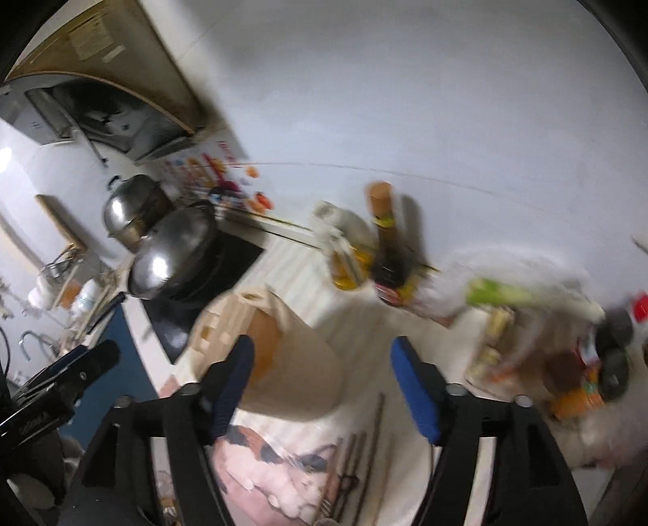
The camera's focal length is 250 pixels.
> For this image, is the spot at pixel (323, 447) less than 180 millimetres away from the camera? Write 1 for yes and 0 for no.
0
> Range to the spot at pixel (481, 250) (millimeters)?
302
> Estimate the camera's range to the holder @ (284, 360). [millimeters]
236
> Estimate the true distance between the spot at pixel (274, 158) and the holder @ (284, 360). [millimeters]
366
